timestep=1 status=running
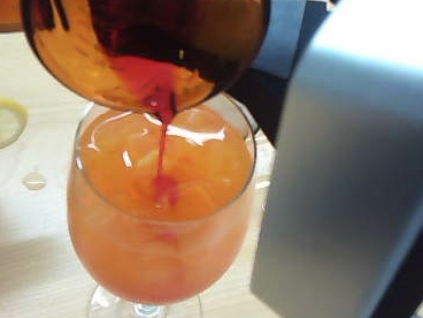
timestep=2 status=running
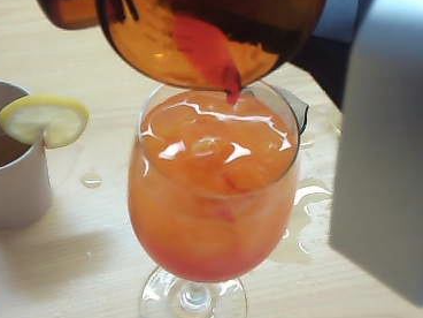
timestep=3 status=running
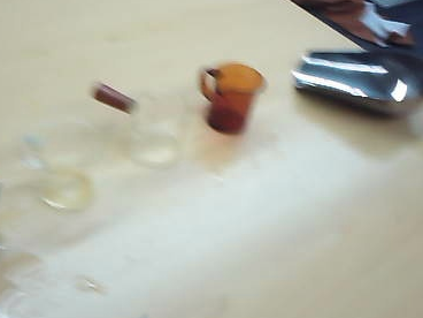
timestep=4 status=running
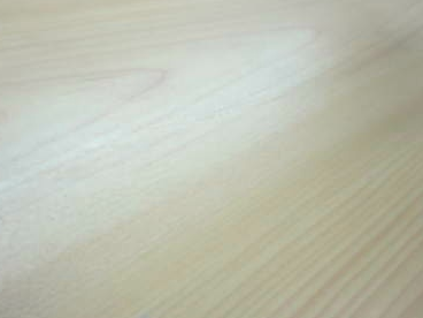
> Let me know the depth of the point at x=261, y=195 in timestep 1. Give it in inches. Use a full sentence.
The depth at the point at x=261, y=195 in timestep 1 is 16.2 in.
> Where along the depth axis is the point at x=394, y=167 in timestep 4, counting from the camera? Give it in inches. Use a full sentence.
The range from the camera to the point at x=394, y=167 in timestep 4 is 12.3 in.
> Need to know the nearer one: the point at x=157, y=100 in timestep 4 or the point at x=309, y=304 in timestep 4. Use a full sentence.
Between the point at x=309, y=304 in timestep 4 and the point at x=157, y=100 in timestep 4, the nearer to the camera turns out to be the point at x=309, y=304 in timestep 4.
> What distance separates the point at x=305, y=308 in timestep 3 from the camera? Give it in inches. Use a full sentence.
From where the picture was taken, the point at x=305, y=308 in timestep 3 is about 17.4 in away.
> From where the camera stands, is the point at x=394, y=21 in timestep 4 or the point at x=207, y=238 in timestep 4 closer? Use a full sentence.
Looking at the point at x=394, y=21 in timestep 4 and the point at x=207, y=238 in timestep 4, what sits nearer the lens is the point at x=207, y=238 in timestep 4.
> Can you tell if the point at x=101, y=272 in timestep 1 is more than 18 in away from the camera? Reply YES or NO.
NO
